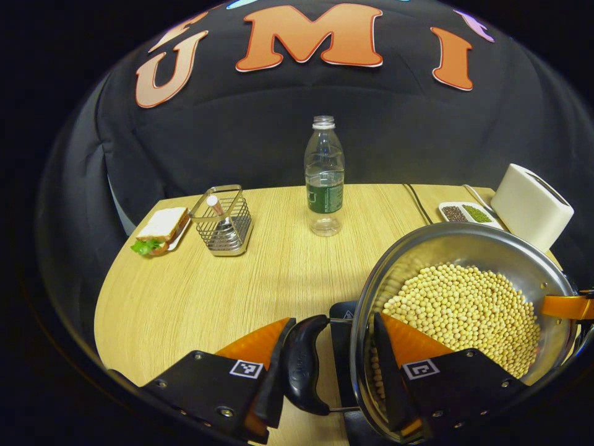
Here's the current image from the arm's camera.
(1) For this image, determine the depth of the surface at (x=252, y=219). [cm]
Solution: 41.7
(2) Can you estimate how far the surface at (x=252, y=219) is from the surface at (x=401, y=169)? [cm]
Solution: 44.4
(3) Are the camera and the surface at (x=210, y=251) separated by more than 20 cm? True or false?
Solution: true
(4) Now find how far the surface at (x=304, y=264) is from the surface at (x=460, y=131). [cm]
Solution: 61.2
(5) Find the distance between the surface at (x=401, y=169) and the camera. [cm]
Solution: 50.5
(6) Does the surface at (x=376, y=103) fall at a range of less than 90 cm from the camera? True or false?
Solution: true
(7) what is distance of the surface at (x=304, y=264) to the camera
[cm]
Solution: 30.7
